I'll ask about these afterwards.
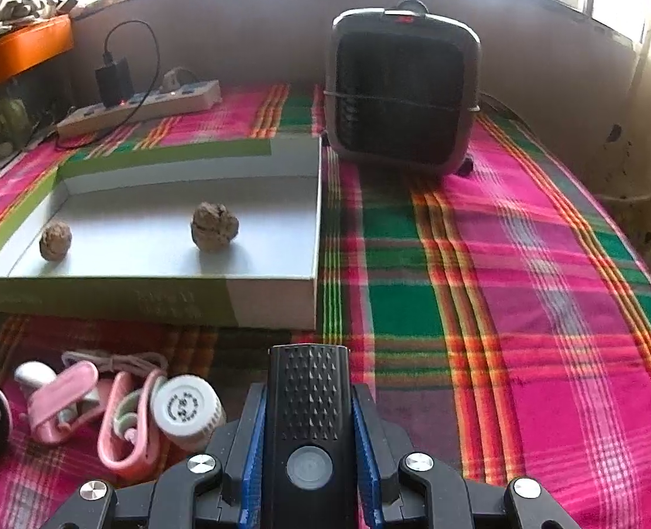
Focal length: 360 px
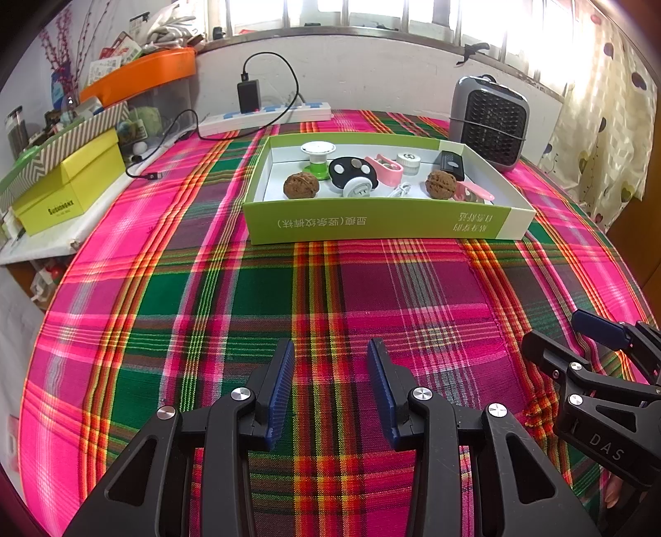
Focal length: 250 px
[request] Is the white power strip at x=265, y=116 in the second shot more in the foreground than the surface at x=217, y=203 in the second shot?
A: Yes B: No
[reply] B
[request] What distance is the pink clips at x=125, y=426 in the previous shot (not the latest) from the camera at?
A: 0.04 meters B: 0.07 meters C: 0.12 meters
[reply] C
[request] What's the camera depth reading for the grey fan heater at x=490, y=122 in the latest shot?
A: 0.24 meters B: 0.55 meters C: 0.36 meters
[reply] A
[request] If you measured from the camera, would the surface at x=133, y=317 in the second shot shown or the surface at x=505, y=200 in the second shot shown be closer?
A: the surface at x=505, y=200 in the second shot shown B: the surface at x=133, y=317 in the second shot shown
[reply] B
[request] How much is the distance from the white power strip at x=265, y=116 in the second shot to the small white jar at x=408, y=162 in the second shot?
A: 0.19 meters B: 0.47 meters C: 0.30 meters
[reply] C
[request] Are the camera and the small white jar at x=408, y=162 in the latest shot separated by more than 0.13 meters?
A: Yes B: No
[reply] A
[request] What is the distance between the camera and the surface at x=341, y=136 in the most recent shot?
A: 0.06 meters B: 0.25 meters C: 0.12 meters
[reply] B
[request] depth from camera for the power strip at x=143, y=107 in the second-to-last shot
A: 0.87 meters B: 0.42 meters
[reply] B
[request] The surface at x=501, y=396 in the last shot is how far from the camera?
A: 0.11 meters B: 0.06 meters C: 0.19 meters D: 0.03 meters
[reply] A
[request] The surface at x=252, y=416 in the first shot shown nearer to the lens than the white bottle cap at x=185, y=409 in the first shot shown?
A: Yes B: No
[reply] A
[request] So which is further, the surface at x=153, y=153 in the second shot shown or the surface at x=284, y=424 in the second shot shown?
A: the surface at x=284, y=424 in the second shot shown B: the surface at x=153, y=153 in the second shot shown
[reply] B
